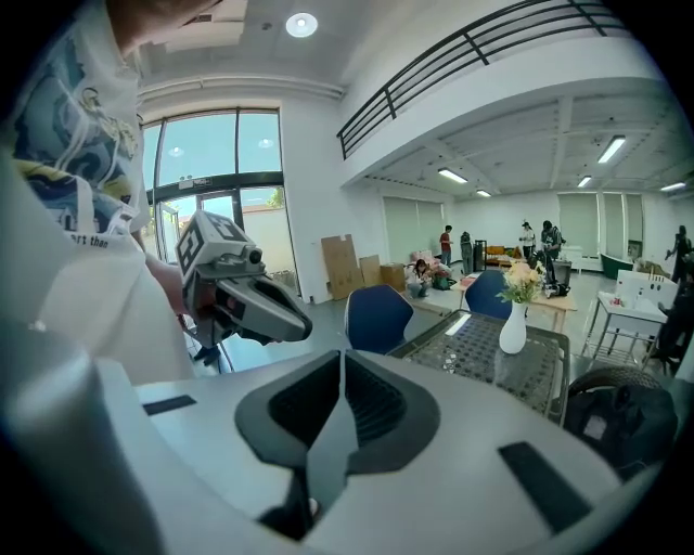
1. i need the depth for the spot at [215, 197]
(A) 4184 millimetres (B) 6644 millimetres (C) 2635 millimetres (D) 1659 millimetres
(C)
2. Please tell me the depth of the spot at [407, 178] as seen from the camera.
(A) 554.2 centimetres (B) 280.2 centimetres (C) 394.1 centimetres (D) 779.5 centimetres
(C)
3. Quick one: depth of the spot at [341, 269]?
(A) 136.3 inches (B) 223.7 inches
(A)
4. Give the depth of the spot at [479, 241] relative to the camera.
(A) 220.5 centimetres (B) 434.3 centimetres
(B)
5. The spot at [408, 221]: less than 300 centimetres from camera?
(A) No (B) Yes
(A)
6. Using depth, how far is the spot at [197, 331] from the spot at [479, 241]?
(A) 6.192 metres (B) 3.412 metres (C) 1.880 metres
(A)
